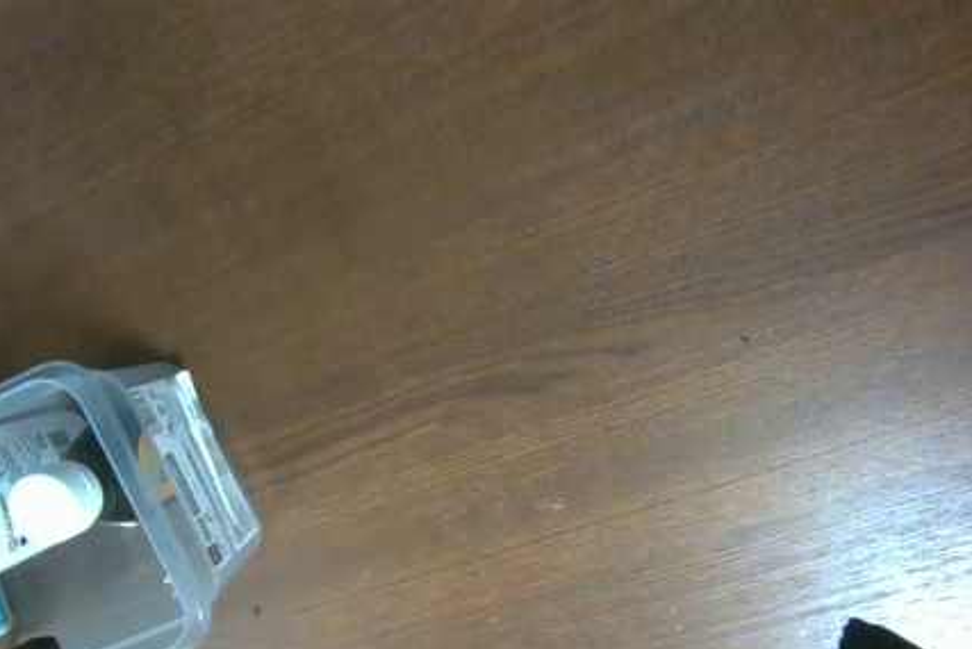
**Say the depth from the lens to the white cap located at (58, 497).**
11.2 in

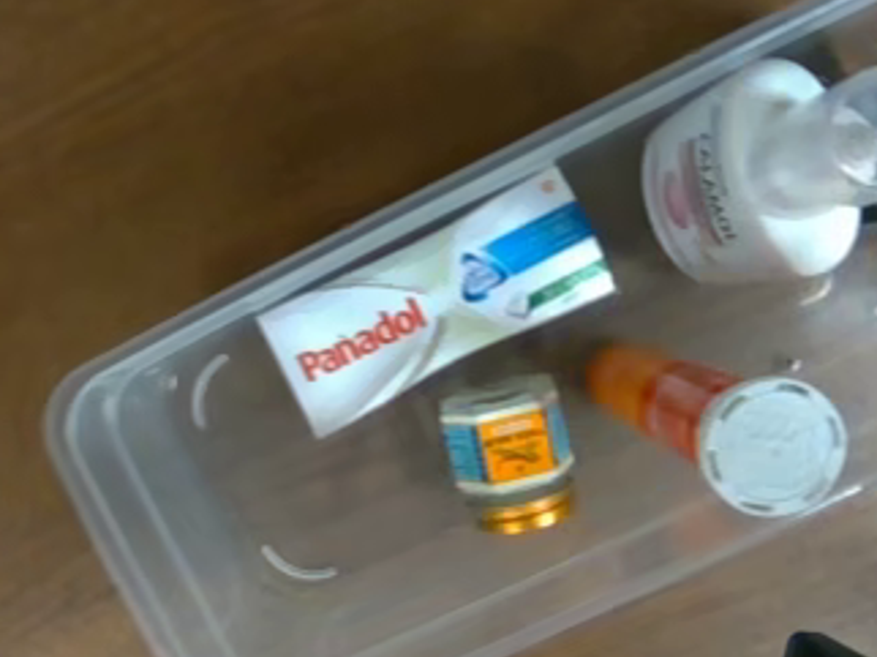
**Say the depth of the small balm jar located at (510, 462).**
12.3 in

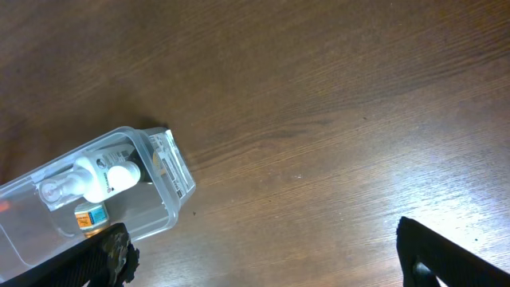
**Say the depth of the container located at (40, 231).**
18.8 in

